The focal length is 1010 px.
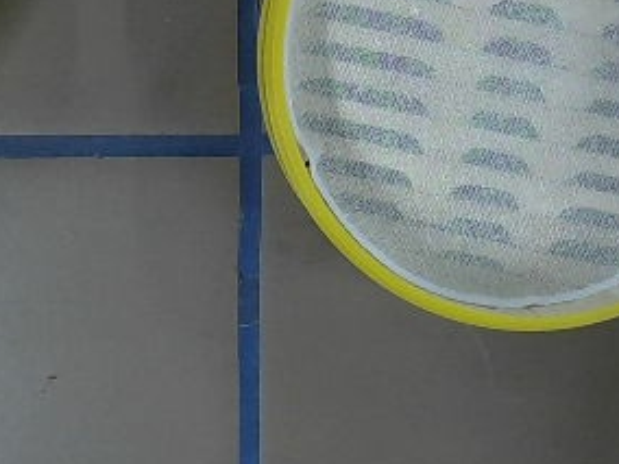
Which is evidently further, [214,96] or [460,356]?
[460,356]

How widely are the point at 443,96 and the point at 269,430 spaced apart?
0.583 ft

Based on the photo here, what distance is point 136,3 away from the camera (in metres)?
0.447

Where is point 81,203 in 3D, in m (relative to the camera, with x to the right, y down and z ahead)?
(-0.104, -0.013, 0.460)

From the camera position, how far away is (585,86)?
1.459 ft

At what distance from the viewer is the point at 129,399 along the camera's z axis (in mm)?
478

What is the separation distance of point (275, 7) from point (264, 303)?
0.469ft

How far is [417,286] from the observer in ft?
1.416

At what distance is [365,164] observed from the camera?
0.440 meters

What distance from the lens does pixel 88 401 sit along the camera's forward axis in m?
0.476

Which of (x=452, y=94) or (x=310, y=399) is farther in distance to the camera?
(x=310, y=399)

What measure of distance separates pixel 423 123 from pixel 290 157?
66 millimetres

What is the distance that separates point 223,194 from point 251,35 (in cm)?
7.2

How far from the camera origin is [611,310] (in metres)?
0.426

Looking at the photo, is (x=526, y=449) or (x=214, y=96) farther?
(x=526, y=449)

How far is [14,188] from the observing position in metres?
0.455

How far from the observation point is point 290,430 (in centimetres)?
48.8

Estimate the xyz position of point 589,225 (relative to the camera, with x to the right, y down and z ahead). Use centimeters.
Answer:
(12.2, -0.3, 45.4)

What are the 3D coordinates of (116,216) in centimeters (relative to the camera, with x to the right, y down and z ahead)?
(-8.9, -0.7, 46.2)

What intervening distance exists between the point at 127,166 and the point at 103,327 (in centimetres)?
7.7

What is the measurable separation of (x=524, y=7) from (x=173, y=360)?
222 mm
